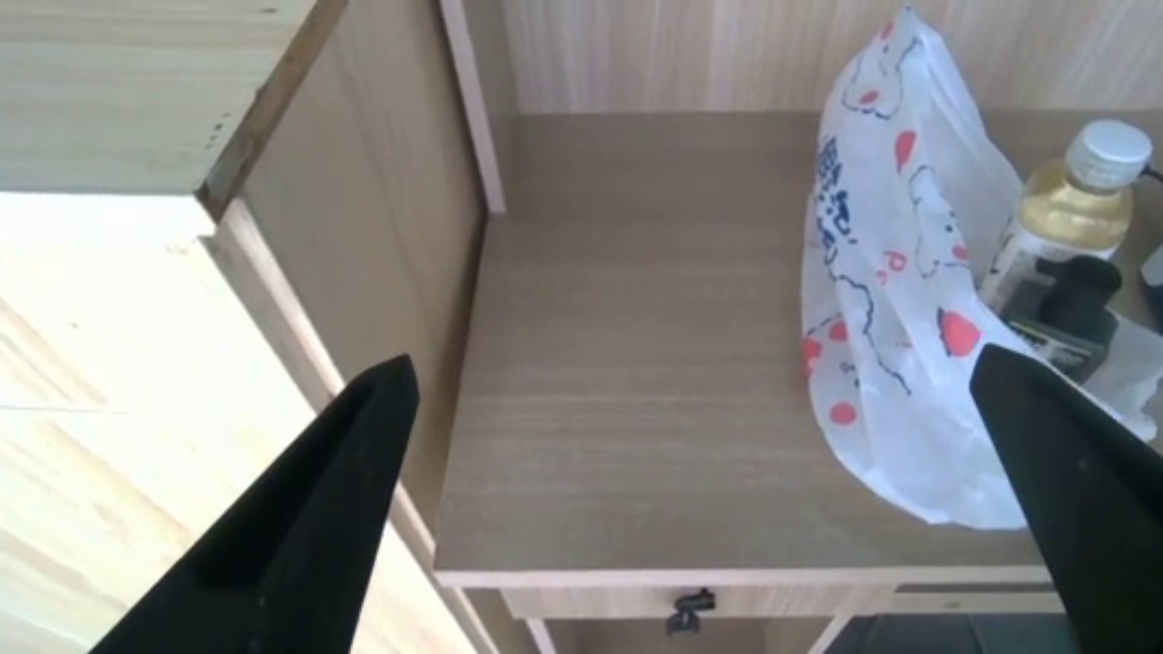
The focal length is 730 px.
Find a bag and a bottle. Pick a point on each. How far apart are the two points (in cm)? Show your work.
Bag: at (917, 188), depth ≈ 44.3 cm
Bottle: at (1072, 216), depth ≈ 43.7 cm
Offset in the image plane ≈ 9.3 cm
Depth offset = 44.3 − 43.7 = 0.6 cm
Distance = √(offset in the image plane² + depth offset²) = √(9.3² + 0.6²) = 9.3 cm
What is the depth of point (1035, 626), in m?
1.153
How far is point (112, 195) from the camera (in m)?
0.270
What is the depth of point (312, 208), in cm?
35.3
